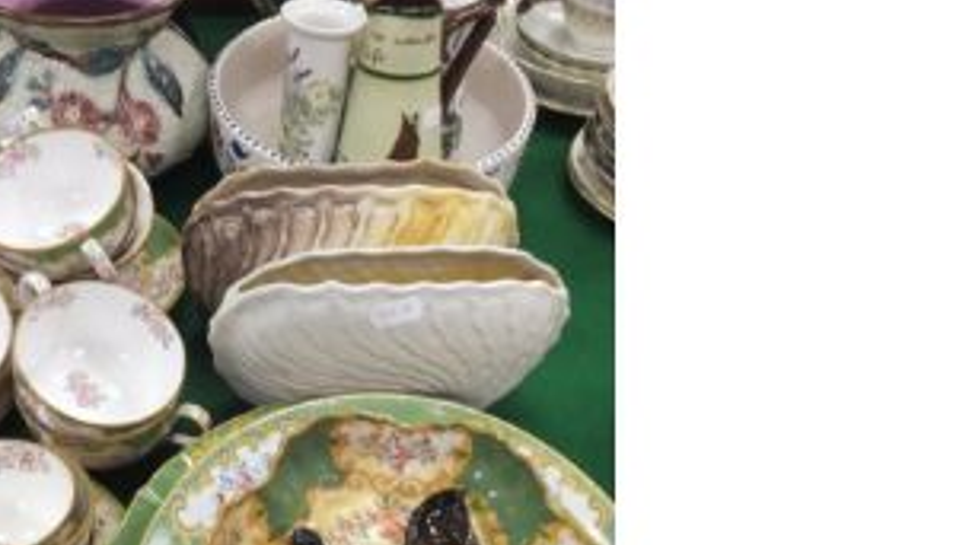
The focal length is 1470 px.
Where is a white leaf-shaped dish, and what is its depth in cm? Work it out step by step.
Location: (390, 323)
Opposite edges: (208, 336), (568, 310)
Apparent size = sqrt((568 - 208)**2 + (336 - 310)**2) = 361 px
Physical size ~ 21.4 cm
Depth = focal length * physical size / apparent size = 1470 * 21.4 / 361 = 87.1 cm
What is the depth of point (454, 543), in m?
0.87
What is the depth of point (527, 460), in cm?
85.7
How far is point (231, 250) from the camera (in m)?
0.94
